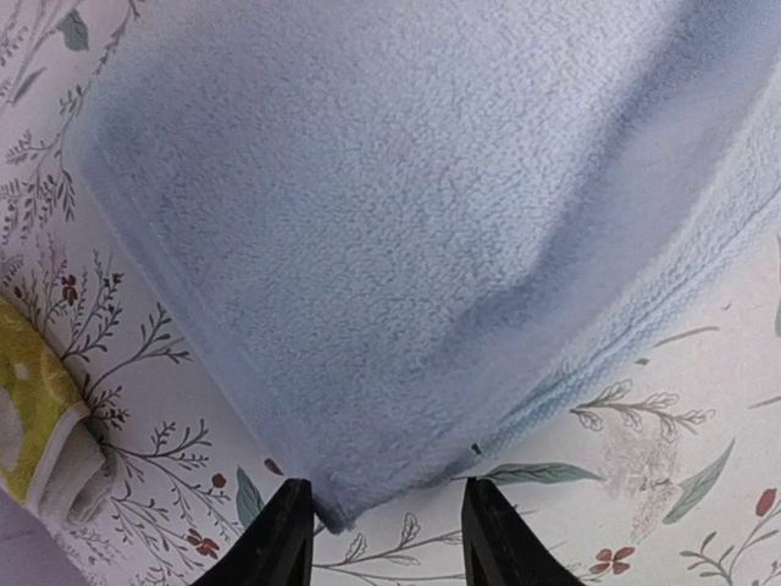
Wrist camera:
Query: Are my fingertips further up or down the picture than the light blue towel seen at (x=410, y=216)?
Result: In the picture, the fingertips appear further down.
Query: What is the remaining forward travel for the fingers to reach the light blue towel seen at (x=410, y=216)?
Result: Roughly 3.1 cm ahead of the tips.
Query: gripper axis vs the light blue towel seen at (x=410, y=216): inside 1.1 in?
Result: no
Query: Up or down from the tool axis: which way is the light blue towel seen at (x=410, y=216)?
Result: You'd move up.
